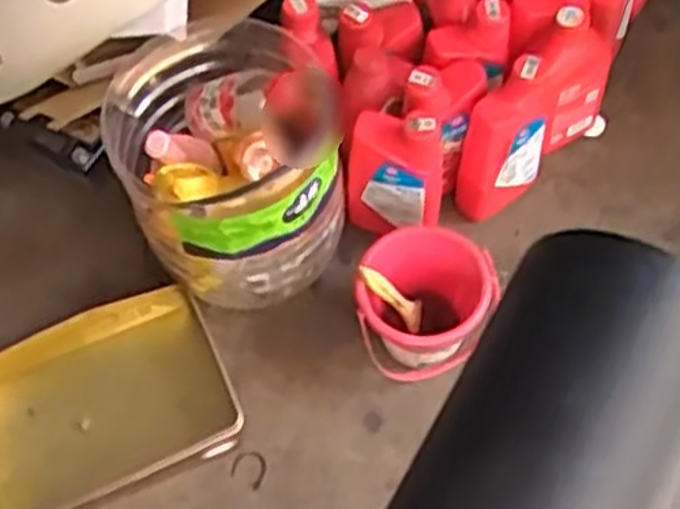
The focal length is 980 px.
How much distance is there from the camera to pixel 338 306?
1290 millimetres

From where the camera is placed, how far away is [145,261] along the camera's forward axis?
1.265m

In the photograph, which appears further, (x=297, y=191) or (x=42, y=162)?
(x=42, y=162)

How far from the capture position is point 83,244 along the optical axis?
4.310ft

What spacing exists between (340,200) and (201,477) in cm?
37.9

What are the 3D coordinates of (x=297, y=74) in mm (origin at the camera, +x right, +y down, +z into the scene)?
(-49, -209, 1142)

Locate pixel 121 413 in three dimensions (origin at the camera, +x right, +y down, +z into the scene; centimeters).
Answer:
(-27.3, 19.9, 121.8)

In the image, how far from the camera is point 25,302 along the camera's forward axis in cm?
132.1

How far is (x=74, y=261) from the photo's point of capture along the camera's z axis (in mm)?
1322

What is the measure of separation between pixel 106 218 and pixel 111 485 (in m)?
0.356

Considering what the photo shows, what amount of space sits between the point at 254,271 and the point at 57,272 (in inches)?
12.74

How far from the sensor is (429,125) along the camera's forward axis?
1105mm

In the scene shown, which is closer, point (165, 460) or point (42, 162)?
point (165, 460)

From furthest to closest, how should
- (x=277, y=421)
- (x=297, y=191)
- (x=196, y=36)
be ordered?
1. (x=277, y=421)
2. (x=196, y=36)
3. (x=297, y=191)

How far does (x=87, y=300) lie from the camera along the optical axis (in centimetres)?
129.4

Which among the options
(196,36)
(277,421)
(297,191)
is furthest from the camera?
(277,421)

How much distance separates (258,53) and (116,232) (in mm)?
315

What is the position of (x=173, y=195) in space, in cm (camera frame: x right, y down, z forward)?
(-18.2, -6.5, 107.2)

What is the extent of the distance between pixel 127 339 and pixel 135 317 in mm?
30

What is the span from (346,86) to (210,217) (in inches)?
11.05

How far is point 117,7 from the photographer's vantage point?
1.189 meters

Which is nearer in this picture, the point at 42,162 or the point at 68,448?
the point at 68,448

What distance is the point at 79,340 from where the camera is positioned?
125.7 centimetres
